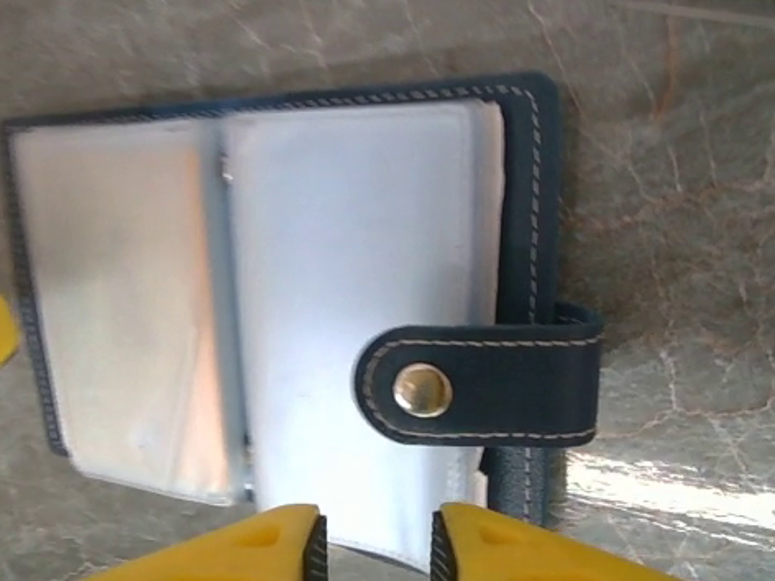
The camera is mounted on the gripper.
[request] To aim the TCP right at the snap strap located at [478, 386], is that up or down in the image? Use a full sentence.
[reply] For pointing at the snap strap located at [478, 386], the required shift in the wrist image is up.
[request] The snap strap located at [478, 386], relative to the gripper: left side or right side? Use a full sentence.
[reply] To line up with the snap strap located at [478, 386], the gripper must shift right.
